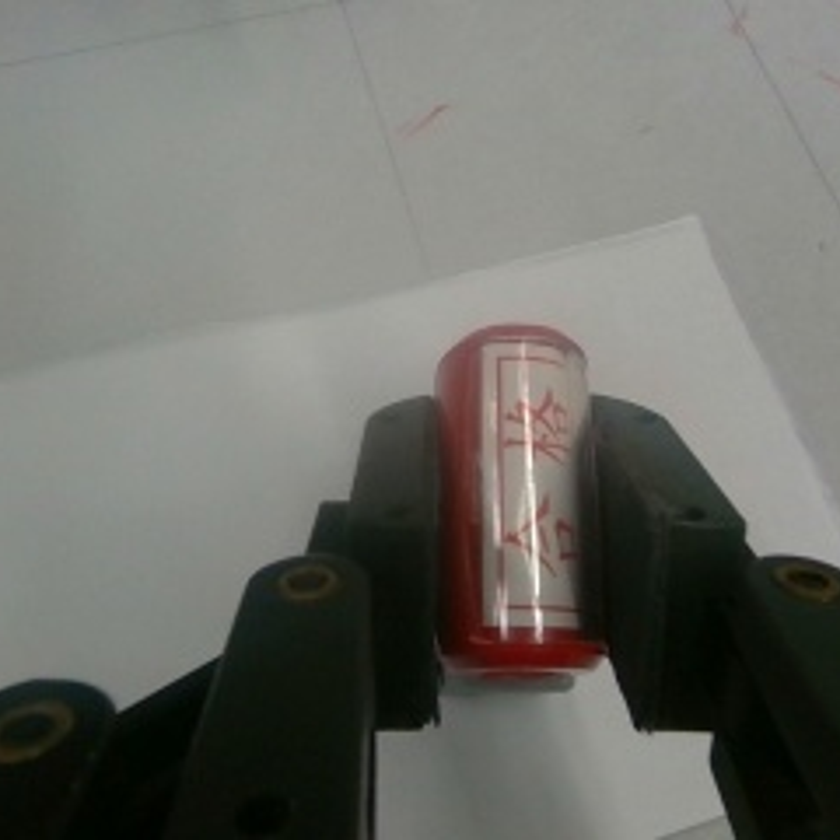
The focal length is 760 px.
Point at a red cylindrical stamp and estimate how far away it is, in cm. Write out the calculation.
Position in the image: (509, 379)
Edge pixels: (516, 326), (521, 676)
Size in pixels = √((521 − 516)² + (676 − 326)²) = 350 px
True size ≈ 4.2 cm
Distance = focal length × true size ÷ size in pixels = 760 × 4.2 ÷ 350 = 9.1 cm
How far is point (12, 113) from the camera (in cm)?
16.9
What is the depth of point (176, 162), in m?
0.165
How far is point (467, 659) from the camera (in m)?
0.084
